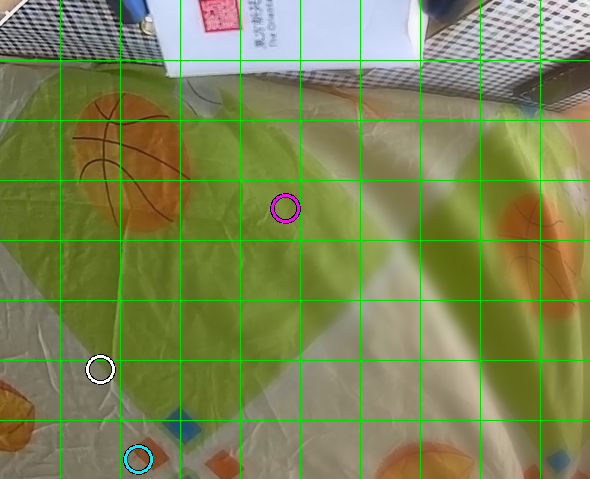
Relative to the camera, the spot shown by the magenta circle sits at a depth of 18.6 inches.
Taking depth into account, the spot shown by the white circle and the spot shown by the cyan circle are 5.1 inches apart.
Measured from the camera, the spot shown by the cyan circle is 18.4 inches away.
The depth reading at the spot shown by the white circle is 18.1 inches.
